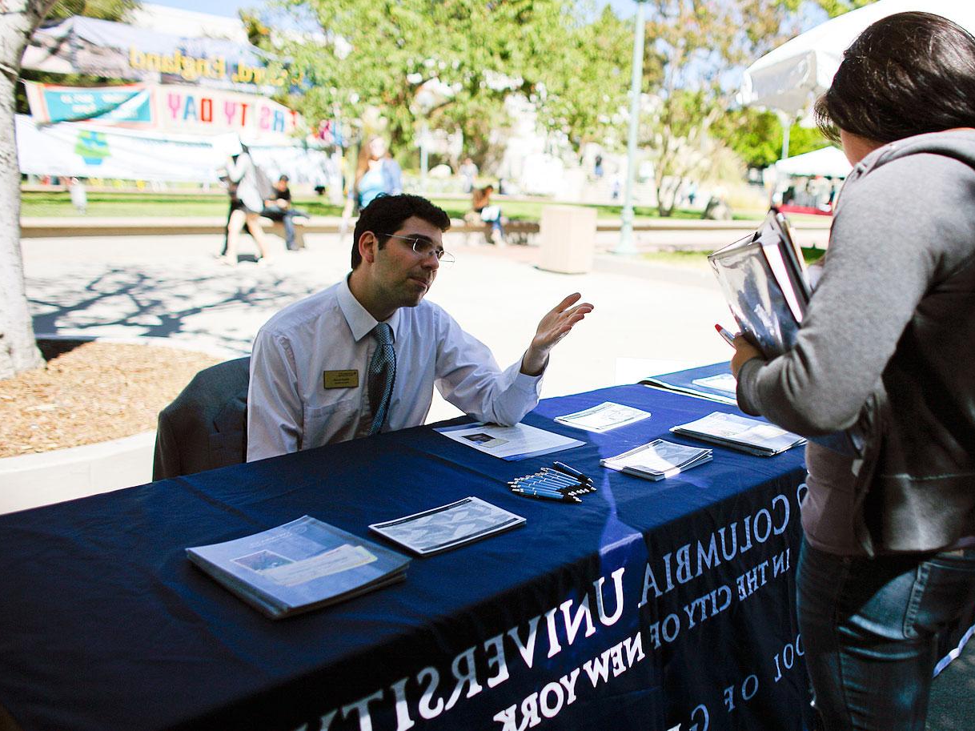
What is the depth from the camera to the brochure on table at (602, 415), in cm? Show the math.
Opposite edges: (555, 420), (650, 414)
Actual span across the view ~ 36.0 cm
Span in pixels = sqrt((650 - 555)**2 + (420 - 414)**2) = 95 px
Focal length ~ 810 px
Distance = focal length * actual span / span in pixels = 810 * 36.0 / 95 = 306.9 cm
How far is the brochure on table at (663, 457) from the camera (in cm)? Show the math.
Opposite edges: (600, 463), (712, 451)
Actual span across the view ~ 34.9 cm
Span in pixels = sqrt((712 - 600)**2 + (463 - 451)**2) = 113 px
Distance = focal length * actual span / span in pixels = 810 * 34.9 / 113 = 250.2 cm
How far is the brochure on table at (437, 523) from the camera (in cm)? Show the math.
Opposite edges: (368, 527), (524, 519)
Actual span across the view ~ 37.4 cm
Span in pixels = sqrt((524 - 368)**2 + (527 - 519)**2) = 156 px
Distance = focal length * actual span / span in pixels = 810 * 37.4 / 156 = 194.2 cm
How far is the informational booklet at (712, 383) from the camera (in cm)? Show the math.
Opposite edges: (692, 380), (735, 396)
Actual span across the view ~ 20.8 cm
Span in pixels = sqrt((735 - 692)**2 + (396 - 380)**2) = 46 px
Distance = focal length * actual span / span in pixels = 810 * 20.8 / 46 = 366.3 cm
